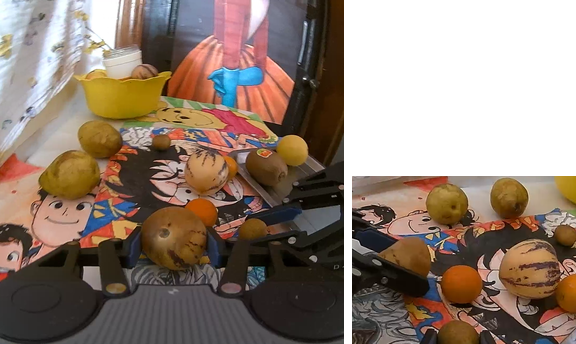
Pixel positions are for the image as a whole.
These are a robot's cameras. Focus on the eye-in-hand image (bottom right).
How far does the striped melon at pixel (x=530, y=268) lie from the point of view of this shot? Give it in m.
0.177

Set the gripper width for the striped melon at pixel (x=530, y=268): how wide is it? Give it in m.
0.050

